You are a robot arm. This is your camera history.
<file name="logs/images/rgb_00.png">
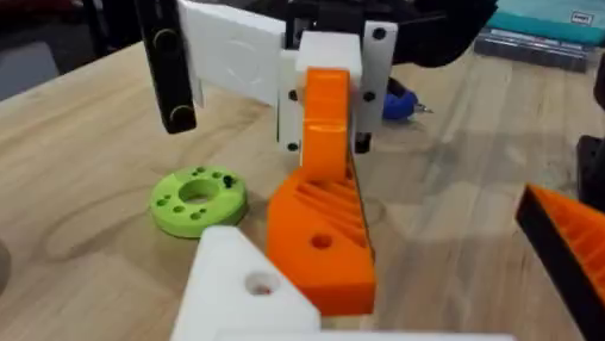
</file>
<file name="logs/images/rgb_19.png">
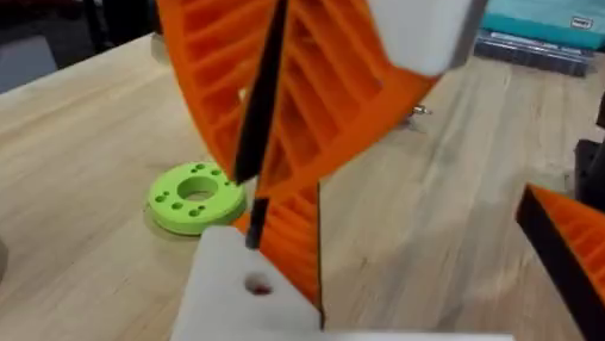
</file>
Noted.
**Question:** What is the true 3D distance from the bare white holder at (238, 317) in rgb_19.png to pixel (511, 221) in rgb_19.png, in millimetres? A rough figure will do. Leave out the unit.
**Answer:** 387

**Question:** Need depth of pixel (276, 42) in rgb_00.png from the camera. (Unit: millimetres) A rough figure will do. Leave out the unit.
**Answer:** 279

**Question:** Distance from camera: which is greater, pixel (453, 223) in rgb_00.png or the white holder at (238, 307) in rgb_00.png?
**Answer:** pixel (453, 223) in rgb_00.png

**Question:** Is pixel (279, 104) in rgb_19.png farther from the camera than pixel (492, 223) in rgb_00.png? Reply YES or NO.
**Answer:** NO

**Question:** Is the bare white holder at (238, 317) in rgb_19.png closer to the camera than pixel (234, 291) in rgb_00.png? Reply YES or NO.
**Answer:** YES

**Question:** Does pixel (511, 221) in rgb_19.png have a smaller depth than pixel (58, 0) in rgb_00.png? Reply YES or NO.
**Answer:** YES

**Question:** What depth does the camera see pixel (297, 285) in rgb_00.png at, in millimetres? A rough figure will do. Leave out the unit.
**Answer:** 142

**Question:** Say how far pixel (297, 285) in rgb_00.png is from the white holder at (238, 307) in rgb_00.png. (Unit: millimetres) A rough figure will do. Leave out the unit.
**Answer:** 27

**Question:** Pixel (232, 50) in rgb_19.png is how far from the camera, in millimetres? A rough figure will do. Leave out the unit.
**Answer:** 135

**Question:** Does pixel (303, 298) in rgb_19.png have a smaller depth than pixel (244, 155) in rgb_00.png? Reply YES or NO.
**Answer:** YES

